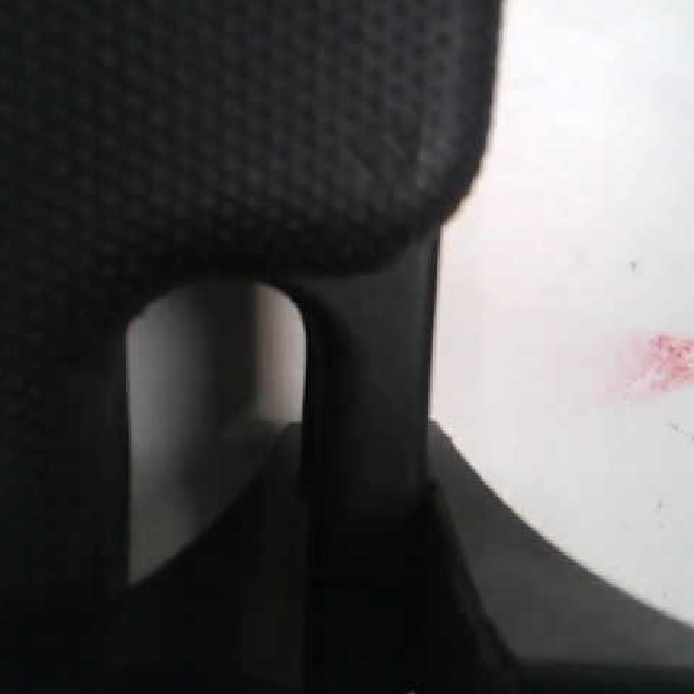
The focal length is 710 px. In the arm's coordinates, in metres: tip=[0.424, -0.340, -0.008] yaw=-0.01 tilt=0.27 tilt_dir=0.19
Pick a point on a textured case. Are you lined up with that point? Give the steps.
Textured case: pixel (185, 128)
Spot straight below the gripper: (343, 459)
Gap right in the picture ~ -0.027 m
Gap up in the picture ~ 0.063 m
Picture right, in the arm's axes = (cos(yaw), sin(yaw)) = (cos(-0.01), sin(-0.01)) = (1.000, -0.010)
Picture up, in the arm's axes = (-sin(yaw), cos(yaw)) = (0.010, 1.000)
Move = gap right * picture right + gap up * picture up = -0.027 * (1.000, -0.010) + 0.063 * (0.010, 1.000) = (-0.026, 0.063) m
Target = tip + move = (0.424, -0.340) + (-0.026, 0.063) = (0.398, -0.277) m
Length of the move = sqrt((-0.026)**2 + 0.063**2) = 0.068 m
Lined up (within 0.02 m)? 0.068 >= 0.02, so no
